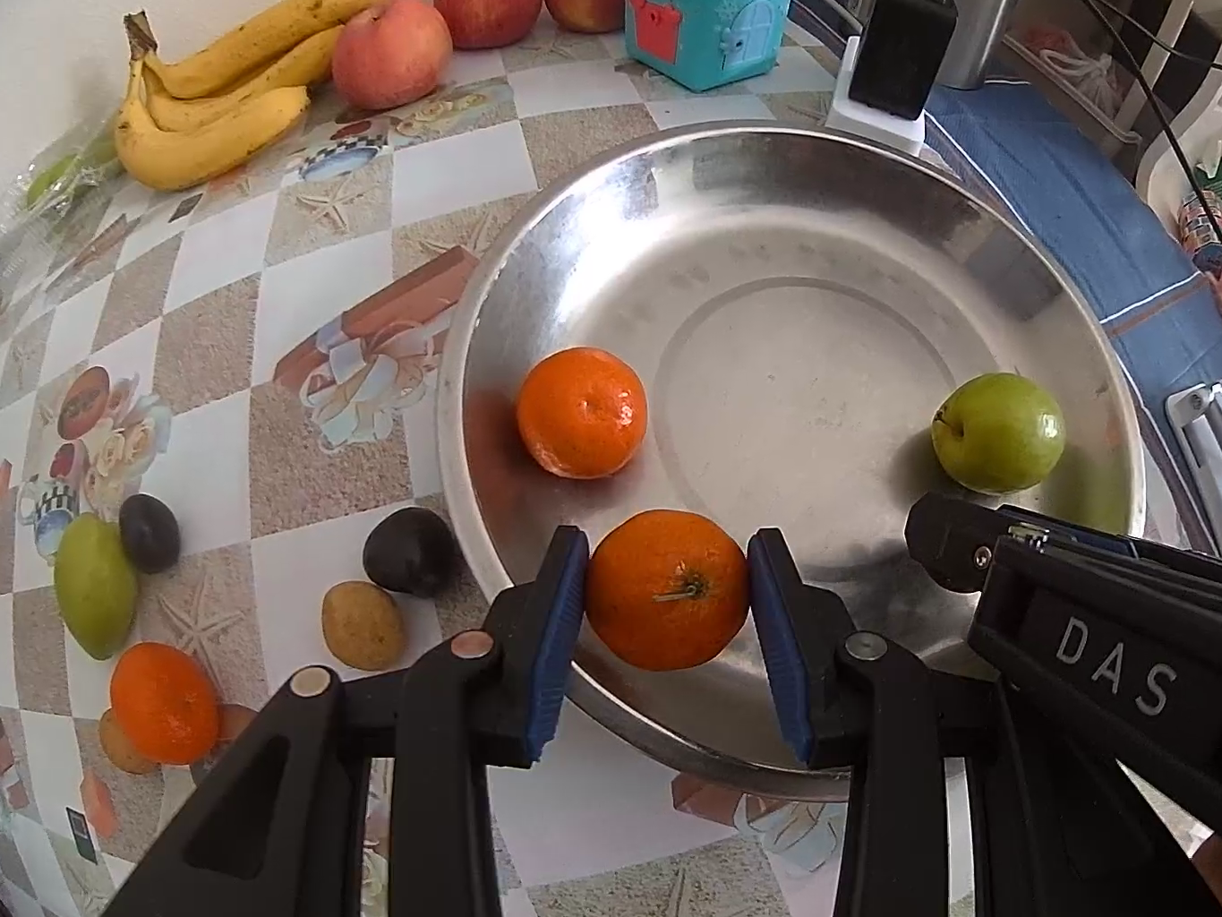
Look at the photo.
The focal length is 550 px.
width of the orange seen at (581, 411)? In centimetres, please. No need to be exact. I'd estimate 4cm.
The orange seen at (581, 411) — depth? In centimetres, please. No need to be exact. I'd say 14cm.
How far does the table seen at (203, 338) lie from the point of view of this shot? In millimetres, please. Roughly 177mm.
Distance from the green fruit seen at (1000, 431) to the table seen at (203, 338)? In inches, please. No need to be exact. It's about 12in.
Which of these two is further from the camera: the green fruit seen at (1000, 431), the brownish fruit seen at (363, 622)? Probably the green fruit.
